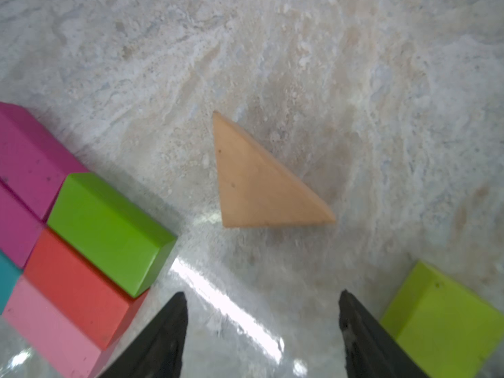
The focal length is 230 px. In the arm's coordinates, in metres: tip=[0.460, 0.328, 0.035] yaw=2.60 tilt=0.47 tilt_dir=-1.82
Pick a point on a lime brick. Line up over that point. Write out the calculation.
Lime brick: pixel (446, 319)
Where the gripper would land: (273, 282)
Gap right in the image ≈ 0.069 m
Gap up in the image ≈ 0.000 m
Image right, in the arm's axes = (cos(yaw), sin(yaw)) = (cos(2.60), sin(2.60)) = (-0.857, 0.516)
Image up, in the arm's axes = (-sin(yaw), cos(yaw)) = (-0.516, -0.857)
Move = gap right × image right + gap up × image up = 0.069 × (-0.857, 0.516) + 0.000 × (-0.516, -0.857) = (-0.059, 0.036) m
Target = tip + move = (0.460, 0.328) + (-0.059, 0.036) = (0.401, 0.364) m
Length of the move = √((-0.059)² + 0.036²) = 0.069 m
Lined up before the move (within 0.02 m)? 0.069 ≥ 0.02, so no
